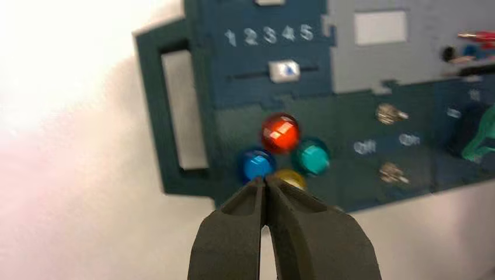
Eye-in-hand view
For someone standing across from the camera and looking straight back at it, is the knob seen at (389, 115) to the right or left of the red button seen at (281, 133)?
a) right b) left
Answer: b
Measured horizontally, which is nearer the right border of the photo: the red button seen at (281, 133) or the knob?
a) the red button b) the knob
Answer: b
